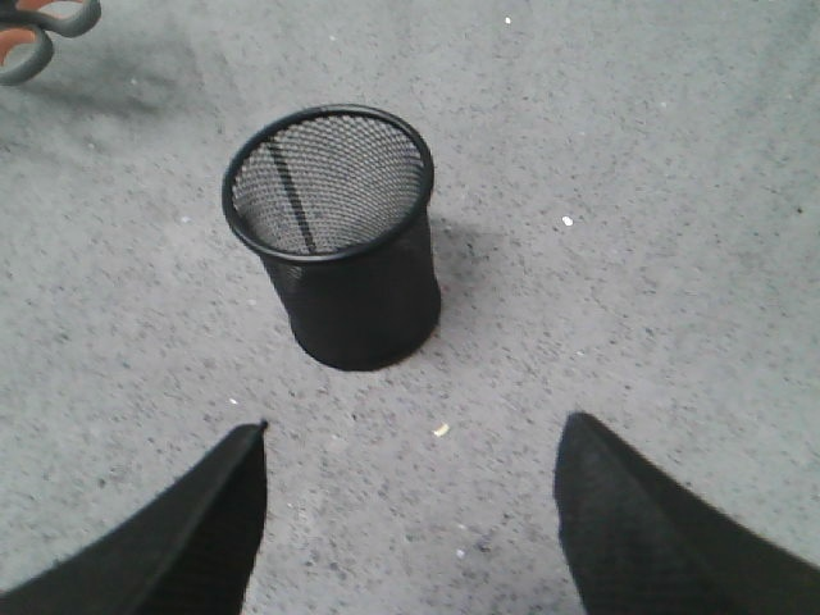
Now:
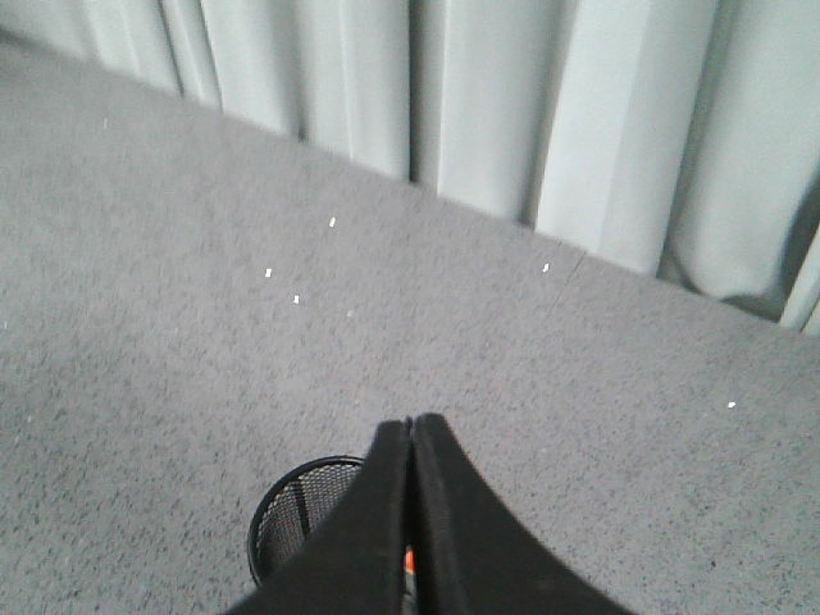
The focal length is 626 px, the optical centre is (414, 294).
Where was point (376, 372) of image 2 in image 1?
[371, 92]
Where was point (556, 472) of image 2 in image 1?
[597, 155]
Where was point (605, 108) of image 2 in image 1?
out of view
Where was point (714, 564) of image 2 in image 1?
[800, 211]
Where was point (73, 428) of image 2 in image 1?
[36, 191]
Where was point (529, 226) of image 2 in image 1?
out of view
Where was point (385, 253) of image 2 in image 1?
out of view
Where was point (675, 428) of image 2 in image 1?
[736, 92]
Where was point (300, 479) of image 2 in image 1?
[278, 140]
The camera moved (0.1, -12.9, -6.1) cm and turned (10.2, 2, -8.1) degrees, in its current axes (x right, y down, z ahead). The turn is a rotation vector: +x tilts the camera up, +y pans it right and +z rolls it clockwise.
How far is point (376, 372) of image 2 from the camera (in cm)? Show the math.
Match in image 1: (371, 92)
Lens distortion: small
Corrected for the turn = (371, 92) rotated by (-10.2, -2, 8.1) degrees = (371, 204)
Shift in y = 204 − 372 = -168 px
Pixels from centre = 204 − 294 = -90 px
Depth = (focal length × move down − pixels from centre × move ahead) ÷ shift = (626 × (-12.9) − (-90) × (-6.1)) ÷ (-168) = (-8075.4 − 549) ÷ (-168) = -8624.4 ÷ (-168) = 51.3 cm
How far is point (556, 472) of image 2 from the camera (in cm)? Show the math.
Match in image 1: (597, 155)
Lens distortion: small
Corrected for the turn = (597, 155) rotated by (-10.2, -2, 8.1) degrees = (580, 294)
Shift in y = 294 − 472 = -178 px
Pixels from centre = 294 − 294 = 0 px
Depth = (focal length × move down − pixels from centre × move ahead) ÷ shift = (626 × (-12.9) − 0 × (-6.1)) ÷ (-178) = (-8075.4 − 0) ÷ (-178) = -8075.4 ÷ (-178) = 45.4 cm
